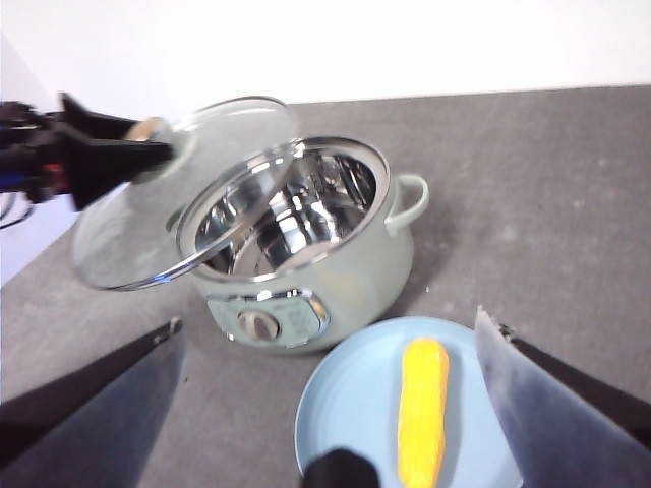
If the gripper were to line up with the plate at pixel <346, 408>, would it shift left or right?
right
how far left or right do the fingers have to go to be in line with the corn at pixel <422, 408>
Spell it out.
right three inches
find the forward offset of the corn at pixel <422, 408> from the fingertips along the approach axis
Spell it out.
eight inches
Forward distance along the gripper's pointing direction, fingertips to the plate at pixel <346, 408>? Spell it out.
nine inches
